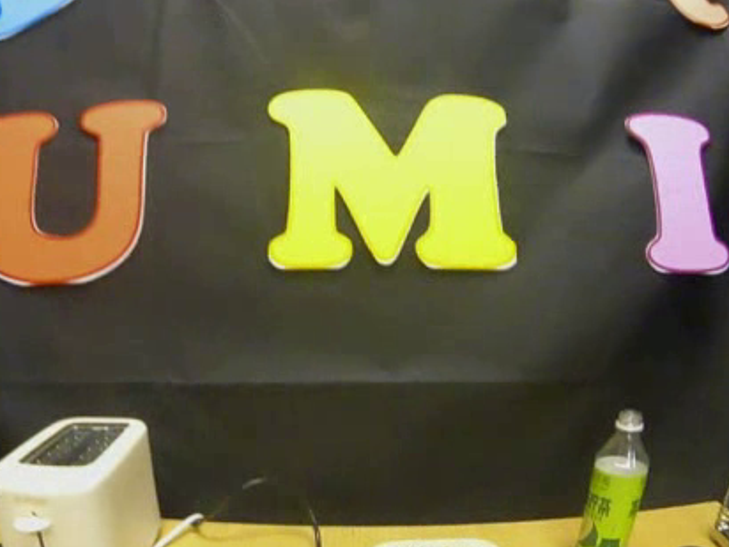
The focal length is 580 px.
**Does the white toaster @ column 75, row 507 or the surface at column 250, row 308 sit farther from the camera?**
The surface at column 250, row 308.

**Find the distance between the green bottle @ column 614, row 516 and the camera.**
46.9 cm.

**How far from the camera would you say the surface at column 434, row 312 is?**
75.9 cm.

